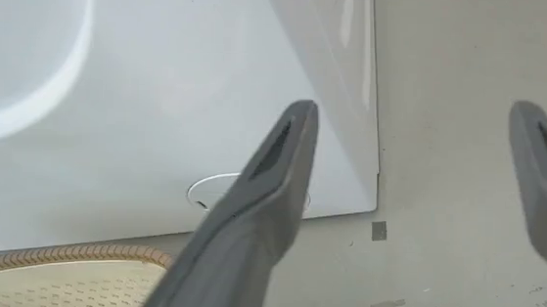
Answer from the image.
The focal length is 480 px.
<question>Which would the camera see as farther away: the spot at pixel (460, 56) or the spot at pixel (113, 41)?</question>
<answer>the spot at pixel (460, 56)</answer>
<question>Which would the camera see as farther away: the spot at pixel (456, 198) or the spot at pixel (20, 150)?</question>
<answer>the spot at pixel (456, 198)</answer>
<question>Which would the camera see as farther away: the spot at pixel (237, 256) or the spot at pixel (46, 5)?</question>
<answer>the spot at pixel (46, 5)</answer>
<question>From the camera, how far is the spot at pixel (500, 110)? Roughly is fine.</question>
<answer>54 centimeters</answer>
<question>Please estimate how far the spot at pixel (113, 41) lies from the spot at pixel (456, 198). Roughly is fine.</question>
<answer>37 centimeters</answer>
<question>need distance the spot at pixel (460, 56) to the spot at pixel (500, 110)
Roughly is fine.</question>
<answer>10 centimeters</answer>
